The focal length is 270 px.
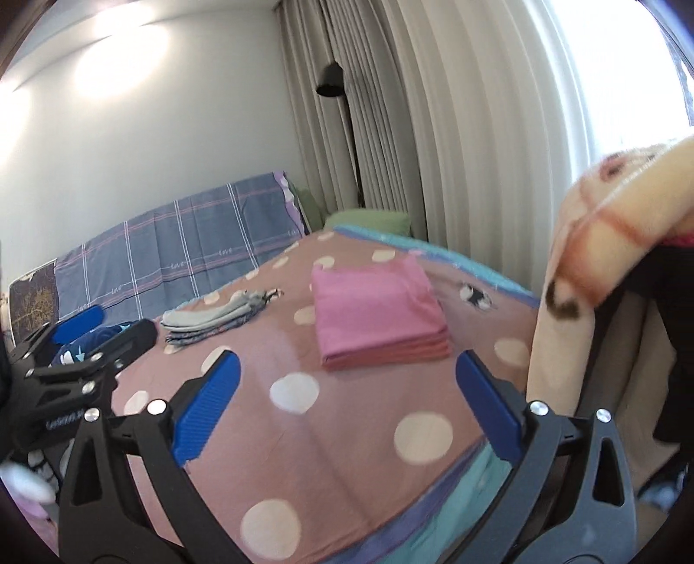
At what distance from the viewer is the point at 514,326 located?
1.307ft

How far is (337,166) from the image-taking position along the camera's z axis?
140.1cm

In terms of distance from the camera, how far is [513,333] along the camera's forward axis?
37.9cm

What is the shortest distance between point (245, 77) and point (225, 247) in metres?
1.163

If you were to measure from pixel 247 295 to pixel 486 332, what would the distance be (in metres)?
0.488

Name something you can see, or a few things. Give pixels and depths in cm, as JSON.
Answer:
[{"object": "blue plaid cover", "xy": [173, 260], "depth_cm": 106.2}, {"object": "green pillow", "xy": [368, 216], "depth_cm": 108.1}]

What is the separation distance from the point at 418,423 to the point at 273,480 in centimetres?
17.5

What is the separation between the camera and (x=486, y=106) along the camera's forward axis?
0.706 meters

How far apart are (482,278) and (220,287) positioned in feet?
3.361

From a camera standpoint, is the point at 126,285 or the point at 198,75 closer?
the point at 126,285

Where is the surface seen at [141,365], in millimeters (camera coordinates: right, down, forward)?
(-458, 200, 439)

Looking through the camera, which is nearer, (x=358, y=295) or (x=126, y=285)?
(x=358, y=295)

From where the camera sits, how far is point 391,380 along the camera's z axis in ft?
1.091

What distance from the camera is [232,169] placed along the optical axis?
4.545 ft

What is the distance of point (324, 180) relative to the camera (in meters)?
1.559

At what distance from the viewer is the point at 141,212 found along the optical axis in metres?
1.107

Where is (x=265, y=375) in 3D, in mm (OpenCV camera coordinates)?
(-122, 148, 364)
